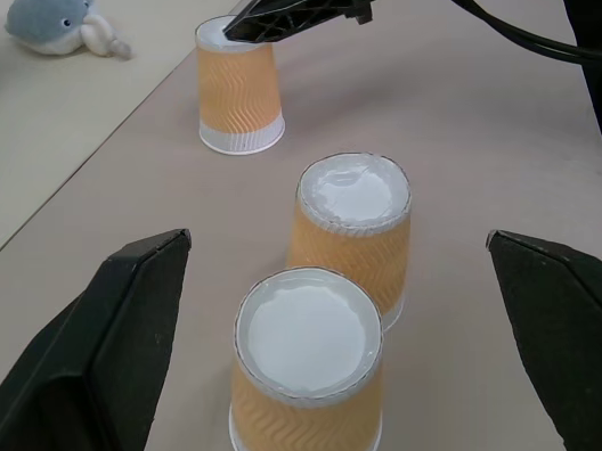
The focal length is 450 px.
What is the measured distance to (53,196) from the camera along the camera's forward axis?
32.7 centimetres

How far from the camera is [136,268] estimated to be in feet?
0.243

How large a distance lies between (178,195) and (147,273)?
0.255 metres

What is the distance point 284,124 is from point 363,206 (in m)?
0.200

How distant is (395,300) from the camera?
0.235m

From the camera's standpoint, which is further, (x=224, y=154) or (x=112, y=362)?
(x=224, y=154)

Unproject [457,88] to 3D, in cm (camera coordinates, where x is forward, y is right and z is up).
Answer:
(41.9, 14.9, 13.1)

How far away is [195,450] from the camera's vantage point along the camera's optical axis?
20.4cm

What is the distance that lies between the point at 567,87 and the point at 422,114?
0.157 m

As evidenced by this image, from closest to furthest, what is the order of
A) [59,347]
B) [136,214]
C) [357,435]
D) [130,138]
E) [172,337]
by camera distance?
[59,347] < [172,337] < [357,435] < [136,214] < [130,138]

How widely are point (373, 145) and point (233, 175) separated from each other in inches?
4.56

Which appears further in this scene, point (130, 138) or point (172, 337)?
point (130, 138)

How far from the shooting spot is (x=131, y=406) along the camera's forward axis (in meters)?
0.069

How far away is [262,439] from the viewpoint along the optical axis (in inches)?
6.55

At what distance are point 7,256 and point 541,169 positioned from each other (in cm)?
38.5

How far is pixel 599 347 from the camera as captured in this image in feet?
0.217

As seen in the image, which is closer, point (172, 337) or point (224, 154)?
point (172, 337)

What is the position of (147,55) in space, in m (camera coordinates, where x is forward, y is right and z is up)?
(0.470, -0.163, 0.182)

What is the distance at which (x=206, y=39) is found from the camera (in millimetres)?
307

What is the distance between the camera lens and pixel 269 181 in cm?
33.1

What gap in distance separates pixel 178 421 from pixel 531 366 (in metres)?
0.176

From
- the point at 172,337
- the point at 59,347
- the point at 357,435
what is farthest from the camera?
the point at 357,435

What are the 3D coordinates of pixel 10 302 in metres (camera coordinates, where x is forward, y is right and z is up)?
(0.260, -0.170, -0.045)
